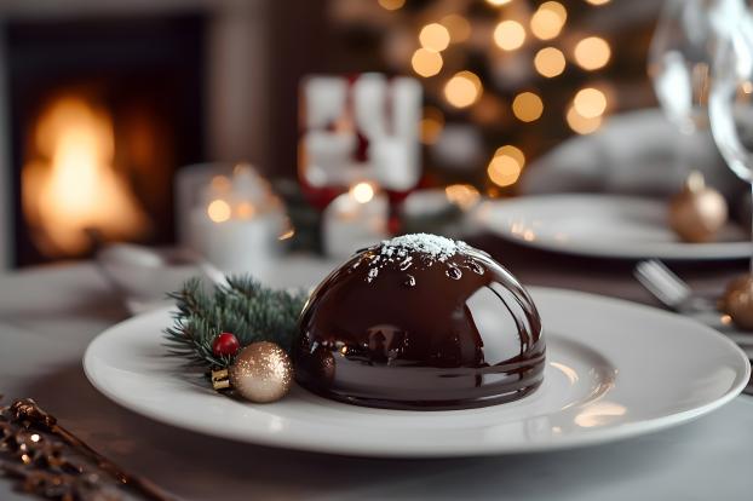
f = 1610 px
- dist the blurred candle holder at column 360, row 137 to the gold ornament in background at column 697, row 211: 25 cm
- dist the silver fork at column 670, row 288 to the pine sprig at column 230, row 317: 28 cm
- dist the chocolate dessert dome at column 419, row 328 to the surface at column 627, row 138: 58 cm
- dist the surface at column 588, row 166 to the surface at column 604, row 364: 51 cm
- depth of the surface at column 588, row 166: 124 cm
